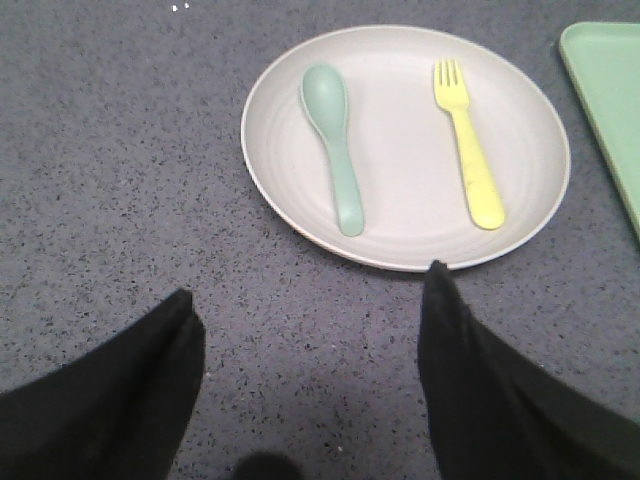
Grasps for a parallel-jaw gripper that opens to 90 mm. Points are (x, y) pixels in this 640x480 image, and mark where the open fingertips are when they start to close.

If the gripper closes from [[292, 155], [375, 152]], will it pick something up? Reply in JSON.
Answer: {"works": true}

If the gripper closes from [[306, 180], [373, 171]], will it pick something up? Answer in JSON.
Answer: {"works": true}

